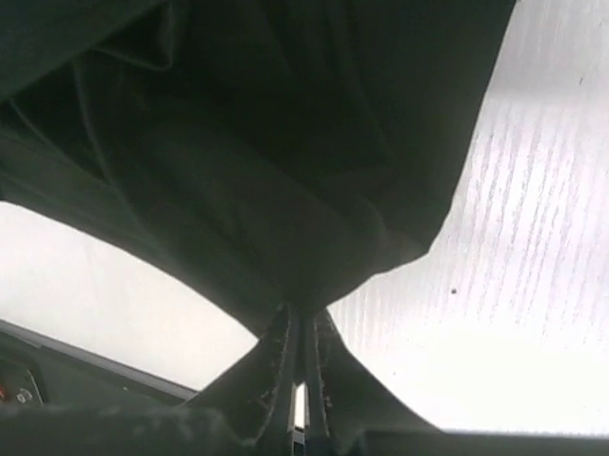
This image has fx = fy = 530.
- Does the gap between the lens and the black cloth seen at column 272, row 122 exceed 10 centimeters? Reply YES or NO.
- YES
- The black cloth seen at column 272, row 122 is how far from the point at column 413, row 384? Use a full sentence.
- Measured point to point, the point at column 413, row 384 and the black cloth seen at column 272, row 122 are 16.2 centimeters apart.
- Which of the point at column 91, row 282 or the point at column 596, row 118 is the shorter distance from the camera? Use a full sentence.
- From the camera's viewpoint, the closer of the point at column 91, row 282 and the point at column 596, row 118 is the point at column 596, row 118.
- How far is the point at column 91, row 282 to the point at column 495, row 177? Use a full sentence.
- As the crow flies, the point at column 91, row 282 to the point at column 495, row 177 is 27.2 centimeters.
- Figure out whether the point at column 574, row 181 or the point at column 413, row 384 is nearer the camera. Use a full sentence.
- Of the point at column 574, row 181 and the point at column 413, row 384, the one nearer the lens is the point at column 574, row 181.
- Report the depth value at the point at column 495, row 177. Use a full sentence.
- The distance from the camera to the point at column 495, row 177 is 21.5 centimeters.
- What's the range from the camera to the point at column 429, row 33? Use a full sentence.
- From the viewpoint of this photo, the point at column 429, row 33 is 19.9 centimeters away.
- Estimate depth: the point at column 248, row 65. Use a full sentence.
- Seen from the camera, the point at column 248, row 65 lies at a depth of 22.3 centimeters.
